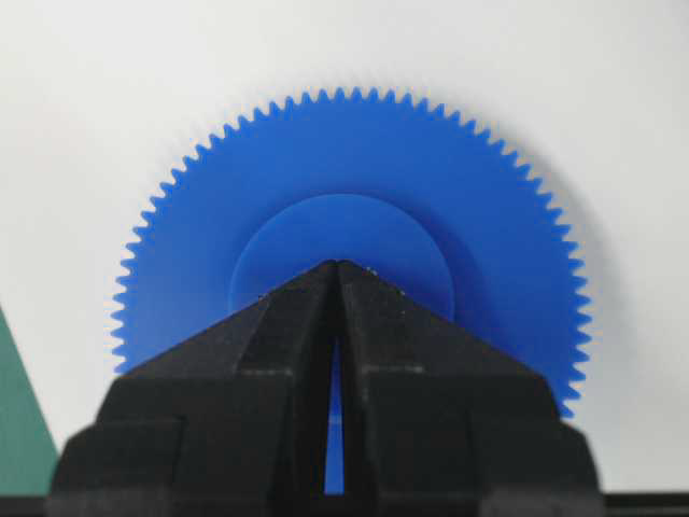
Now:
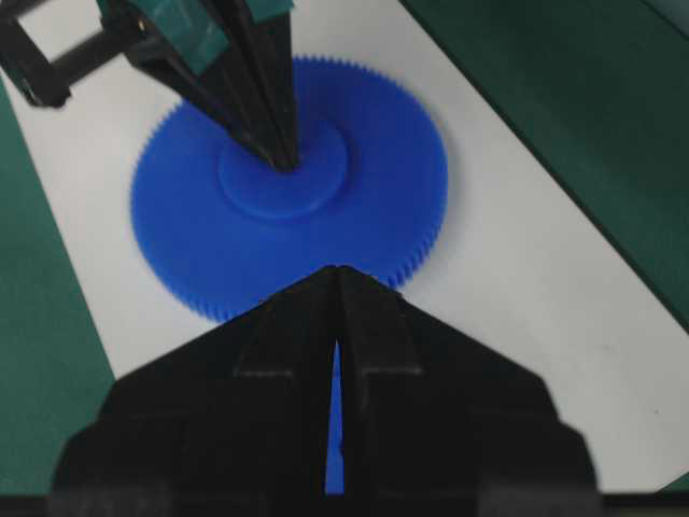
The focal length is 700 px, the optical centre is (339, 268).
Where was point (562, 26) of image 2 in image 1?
out of view
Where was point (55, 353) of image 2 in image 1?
out of view
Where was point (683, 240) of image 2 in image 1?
out of view
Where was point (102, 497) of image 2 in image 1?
on the gripper
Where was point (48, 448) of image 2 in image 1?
out of view
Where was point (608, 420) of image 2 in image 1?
out of view
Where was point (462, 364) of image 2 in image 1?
on the gripper
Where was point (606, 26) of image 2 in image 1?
out of view
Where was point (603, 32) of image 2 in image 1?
out of view
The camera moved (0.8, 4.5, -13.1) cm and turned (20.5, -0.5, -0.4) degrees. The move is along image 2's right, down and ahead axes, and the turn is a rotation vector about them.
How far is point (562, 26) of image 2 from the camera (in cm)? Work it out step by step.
In image 1: out of view, so can't triangulate
Estimated depth ~ 39.4 cm
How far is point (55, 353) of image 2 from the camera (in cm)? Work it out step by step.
In image 1: out of view, so can't triangulate
Estimated depth ~ 33.1 cm
